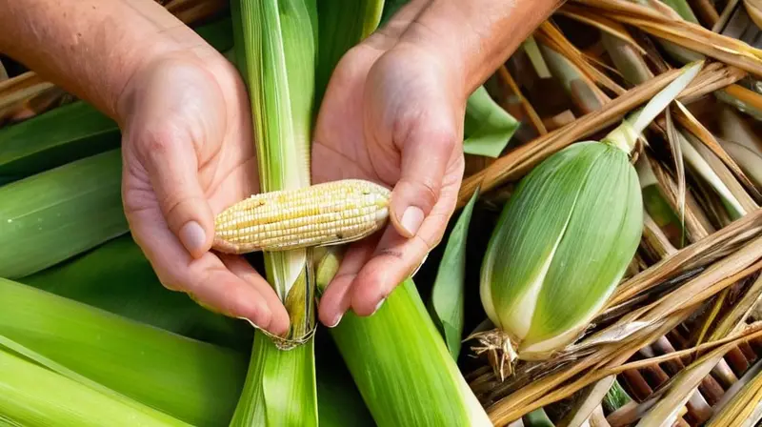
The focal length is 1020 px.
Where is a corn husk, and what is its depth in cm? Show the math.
Position in the image: (566, 240)
Edges: (494, 366), (700, 63)
Size in the image = √((700 - 494)² + (366 - 63)²) = 366 px
Real size ≈ 24.0 cm
Depth = focal length × real size / size in the image = 1020 × 24.0 / 366 = 66.9 cm
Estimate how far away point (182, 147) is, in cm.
59.6
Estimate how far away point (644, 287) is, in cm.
69.2
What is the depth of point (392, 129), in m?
0.63
